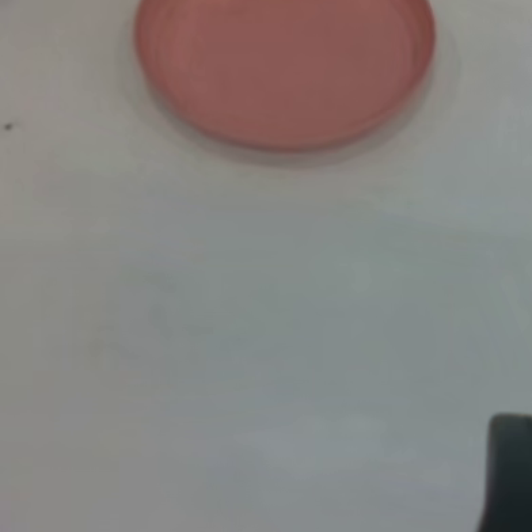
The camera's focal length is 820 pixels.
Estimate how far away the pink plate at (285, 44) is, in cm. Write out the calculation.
Real span ≈ 20.2 cm
Opposite edges: (136, 43), (433, 43)
Span in the image = 433 - 136 = 297 px
Depth = focal length * real span / span in the image = 820 * 20.2 / 297 = 55.8 cm
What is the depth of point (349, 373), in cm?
45.9
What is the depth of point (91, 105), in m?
0.544
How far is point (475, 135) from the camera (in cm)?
55.2
